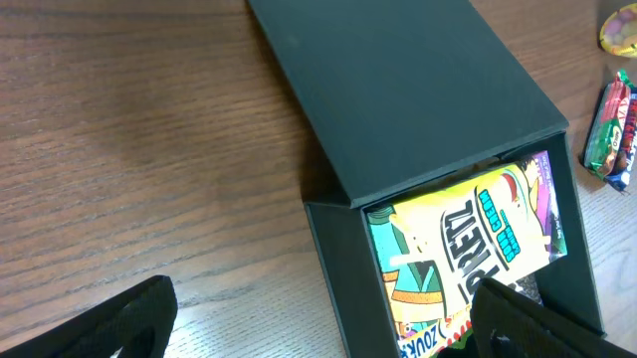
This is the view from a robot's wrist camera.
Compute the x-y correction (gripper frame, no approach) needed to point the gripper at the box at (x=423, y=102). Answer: Aligning the claw with the box at (x=423, y=102) in the gripper frame takes 6.9 centimetres to the right and 2.3 centimetres up.
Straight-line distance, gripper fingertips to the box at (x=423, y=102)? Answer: Distance from the claw tips to the box at (x=423, y=102) is estimated at 16.3 centimetres.
